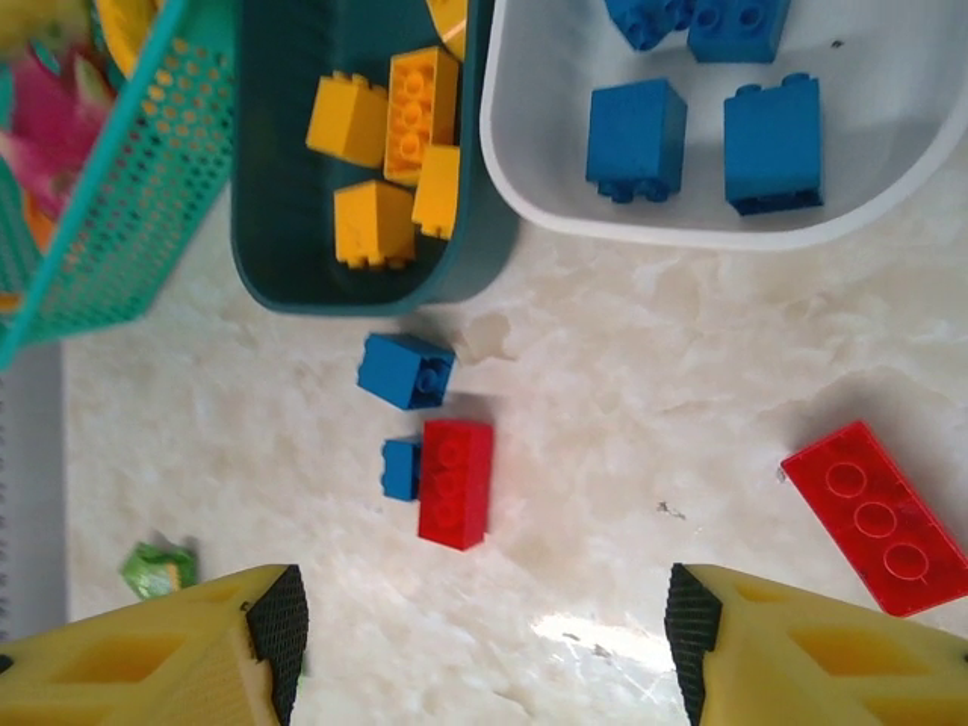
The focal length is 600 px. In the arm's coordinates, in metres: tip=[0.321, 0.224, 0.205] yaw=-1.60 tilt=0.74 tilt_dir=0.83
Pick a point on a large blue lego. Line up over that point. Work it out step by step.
Large blue lego: at (731, 31)
Where the gripper would land: (744, 454)
Gap right in the image ≈ 0.001 m
Gap up in the image ≈ 0.169 m
Image right, in the arm's axes = (cos(yaw), sin(yaw)) = (cos(-1.60), sin(-1.60)) = (-0.029, -1.000)
Image up, in the arm's axes = (-sin(yaw), cos(yaw)) = (1.000, -0.029)
Move = gap right × image right + gap up × image up = 0.001 × (-0.029, -1.000) + 0.169 × (1.000, -0.029) = (0.169, -0.006) m
New position = tip + move = (0.321, 0.224) + (0.169, -0.006) = (0.490, 0.218) m
Distance to move = √(0.169² + (-0.006)²) = 0.169 m
Lined up before moving (within 0.02 m)? 0.169 ≥ 0.02, so no
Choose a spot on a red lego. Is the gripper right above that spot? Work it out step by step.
Red lego: at (888, 536)
Where the gripper would land: (744, 454)
Gap right in the image ≈ 0.051 m
Gap up in the image ≈ -0.023 m
Image right, in the arm's axes = (cos(yaw), sin(yaw)) = (cos(-1.60), sin(-1.60)) = (-0.029, -1.000)
Image up, in the arm's axes = (-sin(yaw), cos(yaw)) = (1.000, -0.029)
Move = gap right × image right + gap up × image up = 0.051 × (-0.029, -1.000) + (-0.023) × (1.000, -0.029) = (-0.024, -0.050) m
New position = tip + move = (0.321, 0.224) + (-0.024, -0.050) = (0.297, 0.174) m
Distance to move = √((-0.024)² + (-0.050)²) = 0.055 m
Lined up (within 0.02 m)? 0.055 ≥ 0.02, so no
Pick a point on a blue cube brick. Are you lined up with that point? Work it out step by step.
Blue cube brick: at (775, 127)
Where the gripper would land: (744, 454)
Gap right in the image ≈ 0.017 m
Gap up in the image ≈ 0.123 m
Image right, in the arm's axes = (cos(yaw), sin(yaw)) = (cos(-1.60), sin(-1.60)) = (-0.029, -1.000)
Image up, in the arm's axes = (-sin(yaw), cos(yaw)) = (1.000, -0.029)
Move = gap right × image right + gap up × image up = 0.017 × (-0.029, -1.000) + 0.123 × (1.000, -0.029) = (0.123, -0.021) m
New position = tip + move = (0.321, 0.224) + (0.123, -0.021) = (0.444, 0.203) m
Distance to move = √(0.123² + (-0.021)²) = 0.125 m
Lined up (within 0.02 m)? 0.125 ≥ 0.02, so no
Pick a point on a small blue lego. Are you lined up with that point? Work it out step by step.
Small blue lego: at (404, 369)
Where the gripper would land: (744, 454)
Gap right in the image ≈ -0.160 m
Gap up in the image ≈ 0.036 m
Image right, in the arm's axes = (cos(yaw), sin(yaw)) = (cos(-1.60), sin(-1.60)) = (-0.029, -1.000)
Image up, in the arm's axes = (-sin(yaw), cos(yaw)) = (1.000, -0.029)
Move = gap right × image right + gap up × image up = -0.160 × (-0.029, -1.000) + 0.036 × (1.000, -0.029) = (0.041, 0.159) m
New position = tip + move = (0.321, 0.224) + (0.041, 0.159) = (0.362, 0.383) m
Distance to move = √(0.041² + 0.159²) = 0.164 m
Lined up (within 0.02 m)? 0.164 ≥ 0.02, so no
